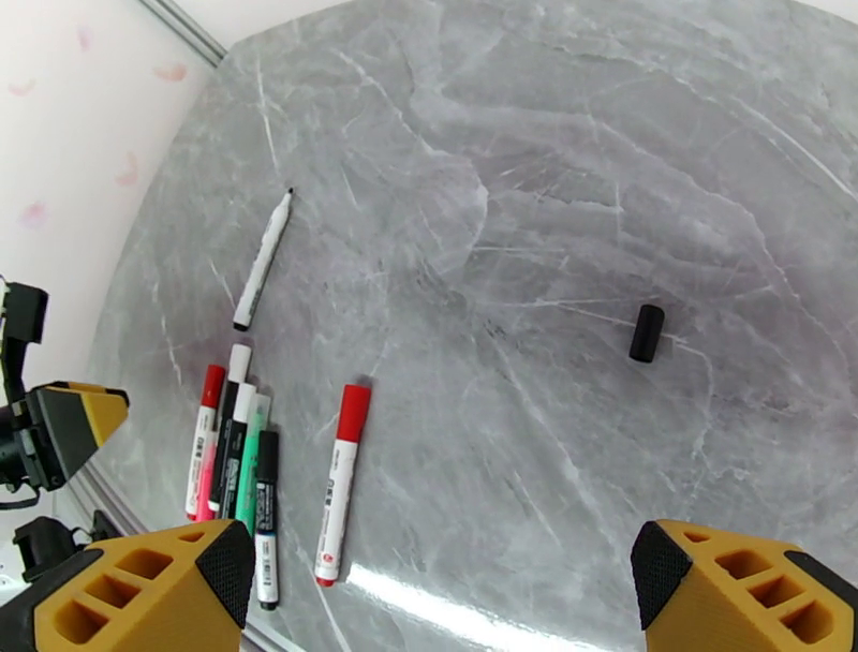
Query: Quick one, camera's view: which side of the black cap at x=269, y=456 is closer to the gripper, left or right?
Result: Right.
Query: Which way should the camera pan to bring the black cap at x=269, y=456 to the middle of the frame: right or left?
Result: Left.
